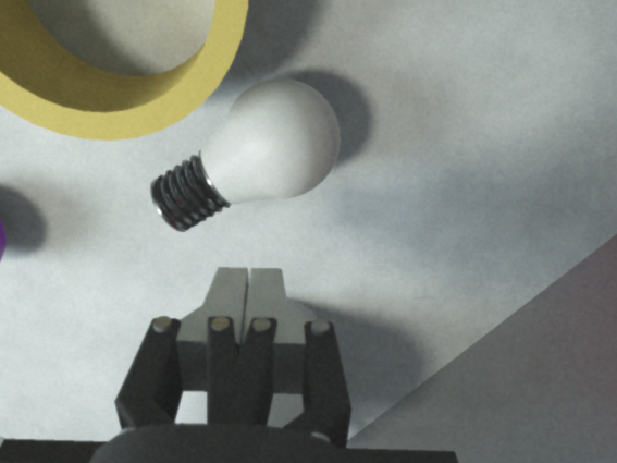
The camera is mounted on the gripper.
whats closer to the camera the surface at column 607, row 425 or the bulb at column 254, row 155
bulb at column 254, row 155
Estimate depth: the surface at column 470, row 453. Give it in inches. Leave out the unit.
13.5
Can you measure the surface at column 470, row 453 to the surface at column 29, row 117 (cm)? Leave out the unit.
34.4
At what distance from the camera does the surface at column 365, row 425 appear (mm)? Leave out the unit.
315
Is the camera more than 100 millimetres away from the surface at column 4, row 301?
Yes.
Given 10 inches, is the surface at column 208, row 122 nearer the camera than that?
Yes.
